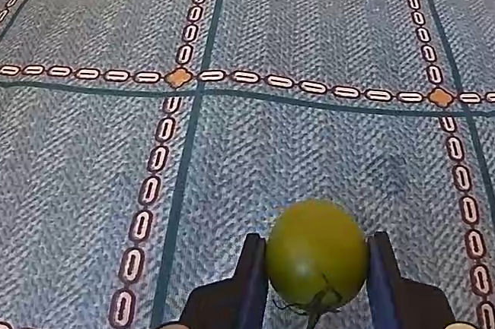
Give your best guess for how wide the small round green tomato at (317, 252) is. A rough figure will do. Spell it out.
Twenty-six millimetres
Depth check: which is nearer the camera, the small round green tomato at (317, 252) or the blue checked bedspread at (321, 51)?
The small round green tomato
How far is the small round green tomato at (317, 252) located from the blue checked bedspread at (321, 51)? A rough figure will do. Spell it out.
One hundred fifty millimetres
